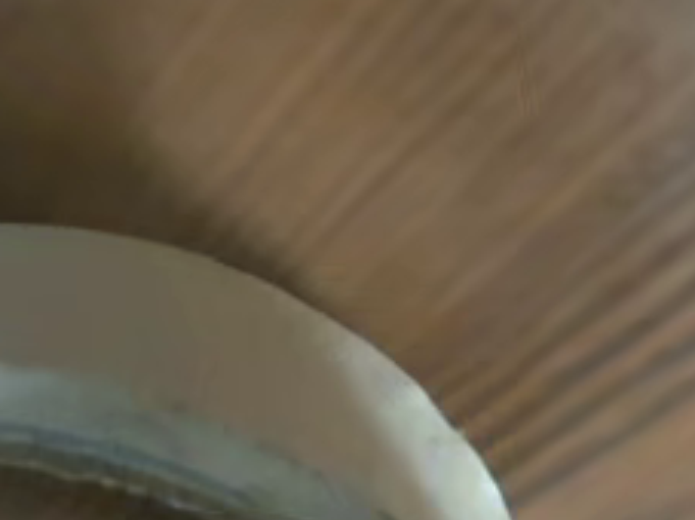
Input: How far is pixel column 488, row 344 from where the picture was taken, in m? Digits only.
Output: 0.104
Input: How far back from the lens is pixel column 445, row 282, in m? Digits only.
Output: 0.102
Input: From where the camera is, is pixel column 215, row 457 the more distant one compared to pixel column 185, row 133? Answer yes or no.
Output: no
Input: distance camera pixel column 567, row 411
Report lengths in m. Digits only.
Output: 0.106
